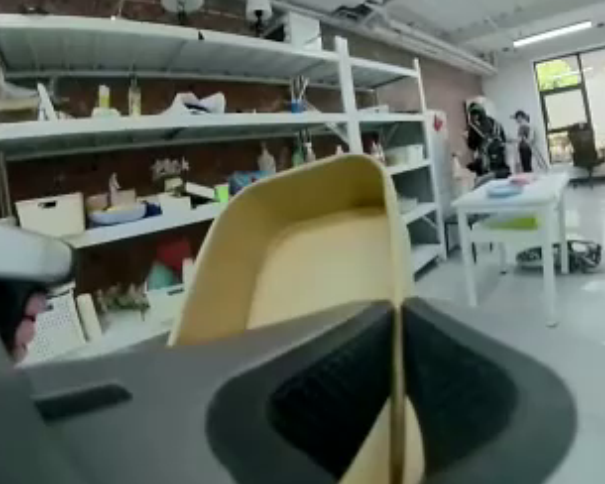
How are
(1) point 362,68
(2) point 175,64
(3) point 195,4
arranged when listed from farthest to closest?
(1) point 362,68 > (2) point 175,64 > (3) point 195,4

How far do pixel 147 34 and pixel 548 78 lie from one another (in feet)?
19.057

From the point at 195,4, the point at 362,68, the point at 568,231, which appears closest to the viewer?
the point at 195,4

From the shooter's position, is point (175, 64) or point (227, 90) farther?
point (227, 90)

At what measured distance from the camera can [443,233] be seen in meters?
2.717

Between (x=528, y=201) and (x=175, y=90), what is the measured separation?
7.425 feet

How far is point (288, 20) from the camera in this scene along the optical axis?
158.0cm

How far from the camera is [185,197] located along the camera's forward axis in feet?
4.597

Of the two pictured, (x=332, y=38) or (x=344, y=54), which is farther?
(x=332, y=38)

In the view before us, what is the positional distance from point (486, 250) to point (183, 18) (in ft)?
10.177

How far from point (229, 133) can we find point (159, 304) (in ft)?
3.695

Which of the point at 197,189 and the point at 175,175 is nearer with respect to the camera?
the point at 197,189

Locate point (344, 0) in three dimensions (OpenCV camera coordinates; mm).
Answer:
(243, -2075, 2062)

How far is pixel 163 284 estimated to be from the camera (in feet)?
4.707

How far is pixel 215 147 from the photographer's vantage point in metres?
2.028

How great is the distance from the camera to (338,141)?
2559mm

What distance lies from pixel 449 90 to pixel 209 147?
4.016 m

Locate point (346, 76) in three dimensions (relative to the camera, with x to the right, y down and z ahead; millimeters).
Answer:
(249, -1101, 1799)

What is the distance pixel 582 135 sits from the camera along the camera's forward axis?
3.393m

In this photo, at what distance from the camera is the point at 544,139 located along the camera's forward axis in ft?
13.024

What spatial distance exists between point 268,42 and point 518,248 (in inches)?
110.18

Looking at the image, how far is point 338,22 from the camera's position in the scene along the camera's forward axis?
240.6 cm

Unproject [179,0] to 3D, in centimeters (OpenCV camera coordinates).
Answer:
(-72.7, -115.4, 124.6)
